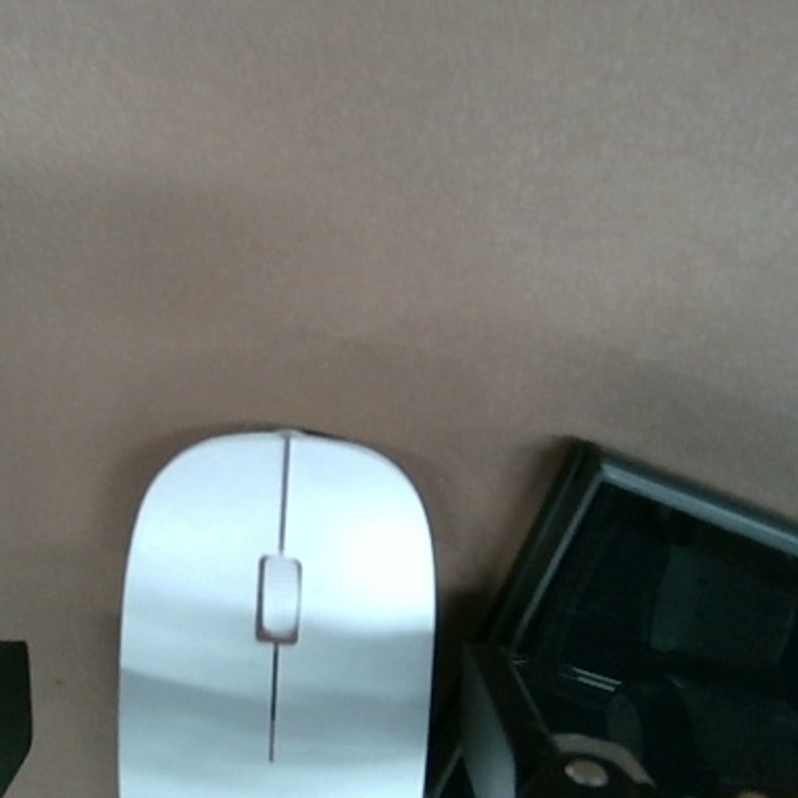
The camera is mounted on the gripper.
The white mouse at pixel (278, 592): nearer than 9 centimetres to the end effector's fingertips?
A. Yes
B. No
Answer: A
